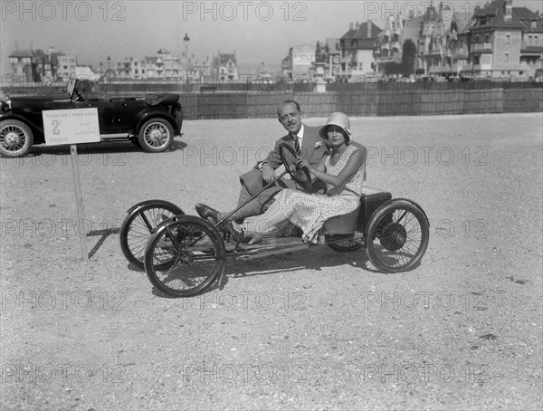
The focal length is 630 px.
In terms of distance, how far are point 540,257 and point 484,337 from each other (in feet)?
7.23

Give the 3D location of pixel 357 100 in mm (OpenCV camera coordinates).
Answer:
(3077, -3794, 22672)

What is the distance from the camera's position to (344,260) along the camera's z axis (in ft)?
19.8

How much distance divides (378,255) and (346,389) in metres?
2.53

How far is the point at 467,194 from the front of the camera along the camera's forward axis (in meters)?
9.06

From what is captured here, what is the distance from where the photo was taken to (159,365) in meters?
3.94

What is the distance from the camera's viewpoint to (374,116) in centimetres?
2289

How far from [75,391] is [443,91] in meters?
22.0

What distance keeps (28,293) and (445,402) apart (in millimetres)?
3403

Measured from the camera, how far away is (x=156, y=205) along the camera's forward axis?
5.50 meters

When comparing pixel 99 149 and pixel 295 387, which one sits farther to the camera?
pixel 99 149

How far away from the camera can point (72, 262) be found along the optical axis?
19.7 feet

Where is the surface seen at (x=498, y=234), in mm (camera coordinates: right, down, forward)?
(2497, 324, 6941)

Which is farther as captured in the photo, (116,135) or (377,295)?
(116,135)

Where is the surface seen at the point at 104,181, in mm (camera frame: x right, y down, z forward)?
(-2671, -384, 10078)

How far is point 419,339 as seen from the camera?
436 centimetres

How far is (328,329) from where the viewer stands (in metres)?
4.49

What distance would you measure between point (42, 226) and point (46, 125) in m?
1.94

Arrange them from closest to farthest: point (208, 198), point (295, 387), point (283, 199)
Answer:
point (295, 387), point (283, 199), point (208, 198)

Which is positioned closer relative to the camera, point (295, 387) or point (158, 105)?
point (295, 387)

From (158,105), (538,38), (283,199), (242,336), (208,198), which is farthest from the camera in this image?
(538,38)

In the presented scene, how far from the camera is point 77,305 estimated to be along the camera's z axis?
4.93 metres

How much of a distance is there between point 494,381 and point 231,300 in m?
2.09
